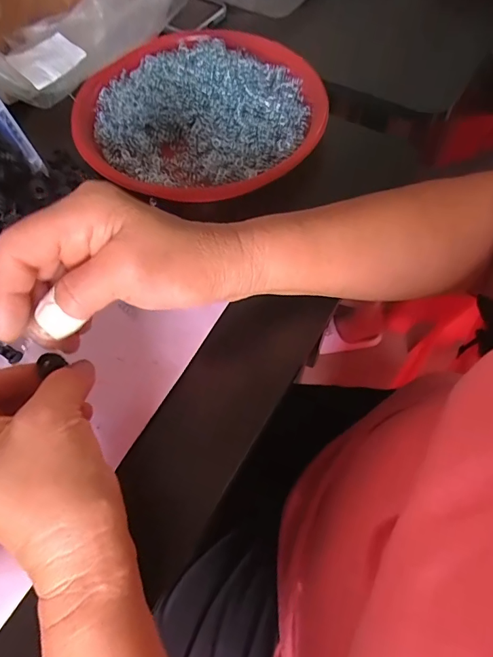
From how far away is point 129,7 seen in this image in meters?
0.416

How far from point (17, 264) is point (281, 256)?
139 millimetres

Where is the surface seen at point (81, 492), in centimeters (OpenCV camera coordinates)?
(-7.2, 7.2, 18.4)

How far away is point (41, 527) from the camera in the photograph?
180 mm

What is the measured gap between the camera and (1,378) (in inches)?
8.92

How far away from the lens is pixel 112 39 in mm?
427

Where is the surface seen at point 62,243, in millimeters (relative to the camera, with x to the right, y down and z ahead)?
(-89, -41, 204)

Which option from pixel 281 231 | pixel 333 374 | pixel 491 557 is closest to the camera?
pixel 491 557

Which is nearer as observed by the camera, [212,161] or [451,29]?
[212,161]

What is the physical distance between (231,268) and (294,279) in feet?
0.152

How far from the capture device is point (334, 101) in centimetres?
43.6

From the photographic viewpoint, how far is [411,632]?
0.556 ft

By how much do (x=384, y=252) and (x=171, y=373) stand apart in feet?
0.546

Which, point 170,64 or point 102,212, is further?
point 170,64

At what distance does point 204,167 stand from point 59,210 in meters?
0.208

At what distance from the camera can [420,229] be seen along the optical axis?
0.276m

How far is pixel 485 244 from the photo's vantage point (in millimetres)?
283

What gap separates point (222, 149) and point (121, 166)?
0.093 meters

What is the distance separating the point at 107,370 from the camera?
30.0cm

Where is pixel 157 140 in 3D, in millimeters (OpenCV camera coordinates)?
(-85, -179, 401)

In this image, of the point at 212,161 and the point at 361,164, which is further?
the point at 361,164

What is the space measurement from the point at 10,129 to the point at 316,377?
2.935 ft

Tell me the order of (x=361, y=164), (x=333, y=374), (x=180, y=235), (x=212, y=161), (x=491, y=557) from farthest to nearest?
1. (x=333, y=374)
2. (x=361, y=164)
3. (x=212, y=161)
4. (x=180, y=235)
5. (x=491, y=557)
